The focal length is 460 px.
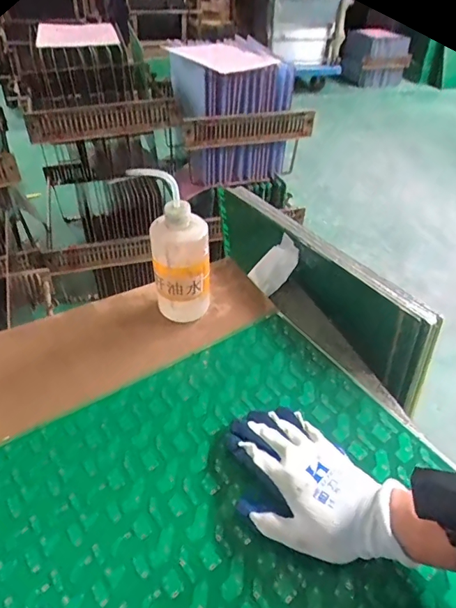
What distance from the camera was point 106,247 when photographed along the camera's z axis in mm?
1397

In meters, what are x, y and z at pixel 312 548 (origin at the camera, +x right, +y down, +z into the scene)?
(0.072, 0.208, 0.390)

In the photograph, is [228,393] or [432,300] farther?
[432,300]

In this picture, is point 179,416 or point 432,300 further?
point 432,300

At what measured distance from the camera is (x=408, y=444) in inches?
19.79

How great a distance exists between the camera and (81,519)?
0.43m

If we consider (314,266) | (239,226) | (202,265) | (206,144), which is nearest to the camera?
(202,265)

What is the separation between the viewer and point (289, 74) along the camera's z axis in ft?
4.51

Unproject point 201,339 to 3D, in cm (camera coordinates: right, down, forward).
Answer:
(-3.7, 4.9, 63.3)

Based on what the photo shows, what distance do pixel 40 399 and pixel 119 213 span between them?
3.084 ft

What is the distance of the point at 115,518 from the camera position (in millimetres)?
428

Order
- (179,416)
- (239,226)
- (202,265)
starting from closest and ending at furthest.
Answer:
(179,416), (202,265), (239,226)

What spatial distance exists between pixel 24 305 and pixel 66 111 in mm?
545

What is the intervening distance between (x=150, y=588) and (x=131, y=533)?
0.05 m

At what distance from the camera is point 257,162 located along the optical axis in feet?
4.90

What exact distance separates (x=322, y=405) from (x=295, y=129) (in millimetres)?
1117

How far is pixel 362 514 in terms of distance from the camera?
391 mm

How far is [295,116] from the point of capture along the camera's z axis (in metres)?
1.37

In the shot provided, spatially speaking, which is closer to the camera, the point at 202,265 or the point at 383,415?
the point at 383,415

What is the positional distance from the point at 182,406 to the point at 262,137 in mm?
1112

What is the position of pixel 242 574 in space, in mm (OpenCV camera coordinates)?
(13, 234, 397)

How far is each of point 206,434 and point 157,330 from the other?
185mm

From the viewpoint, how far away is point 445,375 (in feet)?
4.47
